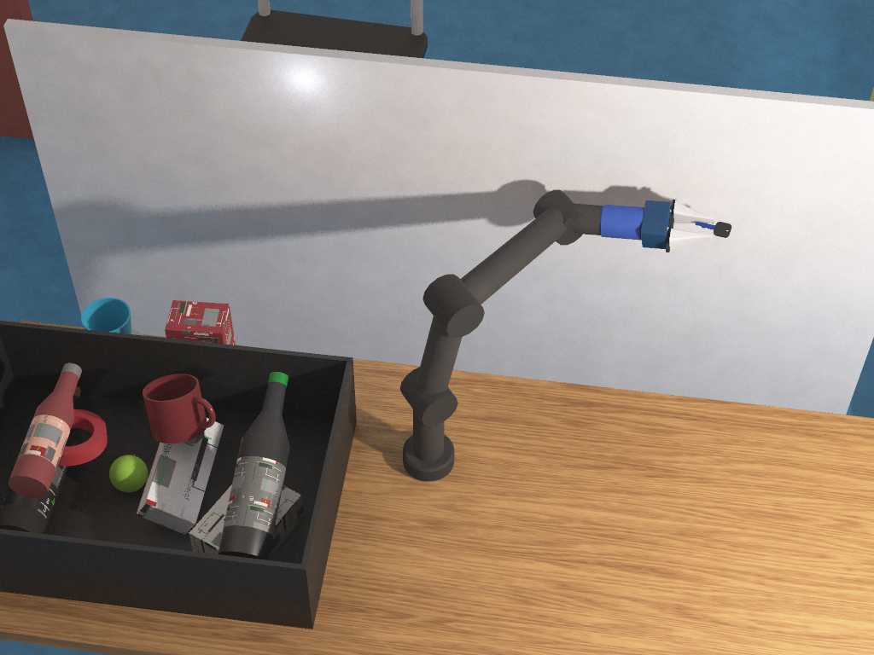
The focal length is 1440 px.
How far off is the box at <179, 481> from whoever took this picture, in feet?
7.5 feet
Now find how far the mug at <177, 408> is from the key at <718, 228>. Measure in feet.
3.0 feet
Based on this photo, what's the distance between the box at <179, 481> and the bottle at <46, 437>, in feet?
0.7 feet
What distance separates the bottle at <46, 437> from the camera, in feet?
7.2 feet
Camera distance of the spot at pixel <591, 541>, in feet?
7.5 feet
